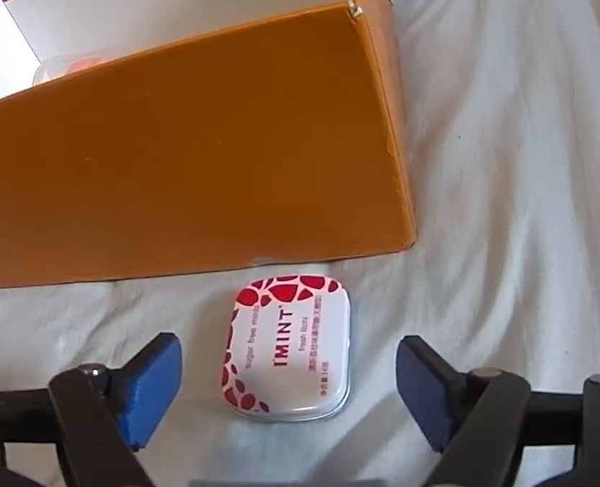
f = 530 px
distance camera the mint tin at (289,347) Approx. 19.6 cm
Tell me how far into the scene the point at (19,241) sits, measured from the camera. Approx. 23.9 cm
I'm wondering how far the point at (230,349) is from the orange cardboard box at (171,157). Approx. 7.5 cm
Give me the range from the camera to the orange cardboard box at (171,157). Approx. 18.4 cm
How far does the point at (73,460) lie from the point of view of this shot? Approx. 6.5 cm
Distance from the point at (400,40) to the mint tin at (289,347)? Approx. 21.7 cm
